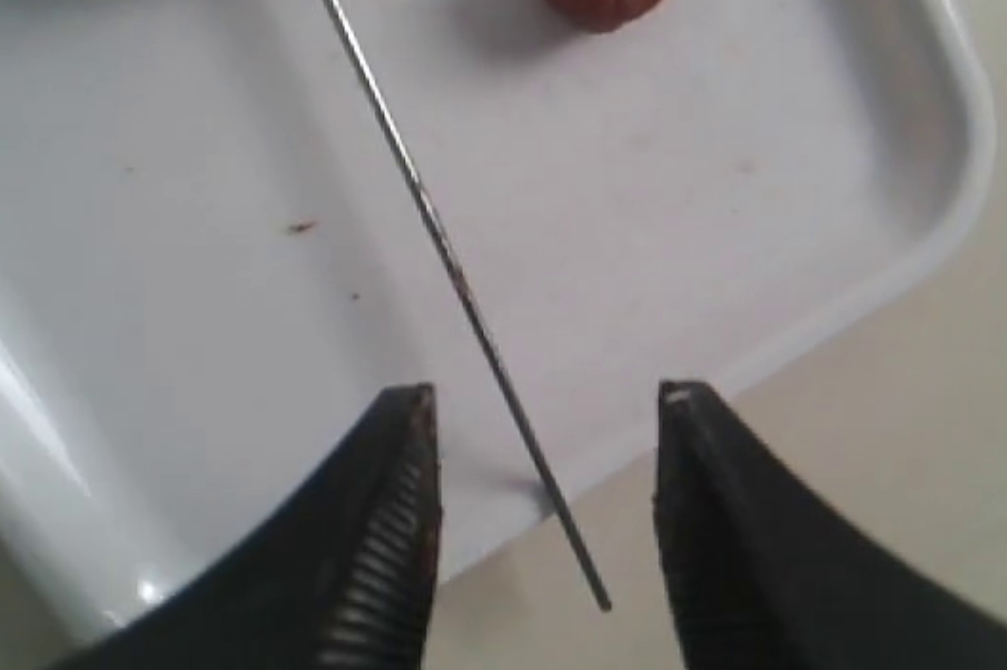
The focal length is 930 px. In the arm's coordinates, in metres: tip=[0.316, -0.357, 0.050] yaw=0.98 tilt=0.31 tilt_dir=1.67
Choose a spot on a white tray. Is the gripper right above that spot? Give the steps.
White tray: at (686, 193)
Spot straight below the gripper: (468, 318)
Error right in the image ~ 0.044 m
Error up in the image ~ 0.022 m
Image right, in the arm's axes = (cos(yaw), sin(yaw)) = (cos(0.98), sin(0.98)) = (0.557, 0.830)
Image up, in the arm's axes = (-sin(yaw), cos(yaw)) = (-0.830, 0.557)
Move = error right * image right + error up * image up = 0.044 * (0.557, 0.830) + 0.022 * (-0.830, 0.557) = (0.006, 0.049) m
Target = tip + move = (0.316, -0.357) + (0.006, 0.049) = (0.322, -0.308) m
Length of the move = sqrt(0.006**2 + 0.049**2) = 0.049 m
Lined up (within 0.02 m)? 0.049 >= 0.02, so no
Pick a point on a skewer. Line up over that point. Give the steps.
Skewer: at (429, 212)
Spot straight below the gripper: (468, 318)
Error right in the image ~ -0.007 m
Error up in the image ~ 0.021 m
Image right, in the arm's axes = (cos(yaw), sin(yaw)) = (cos(0.98), sin(0.98)) = (0.557, 0.830)
Image up, in the arm's axes = (-sin(yaw), cos(yaw)) = (-0.830, 0.557)
Move = error right * image right + error up * image up = -0.007 * (0.557, 0.830) + 0.021 * (-0.830, 0.557) = (-0.021, 0.006) m
Target = tip + move = (0.316, -0.357) + (-0.021, 0.006) = (0.295, -0.351) m
Length of the move = sqrt((-0.021)**2 + 0.006**2) = 0.022 m
Lined up to begin with (within 0.02 m)? 0.022 >= 0.02, so no
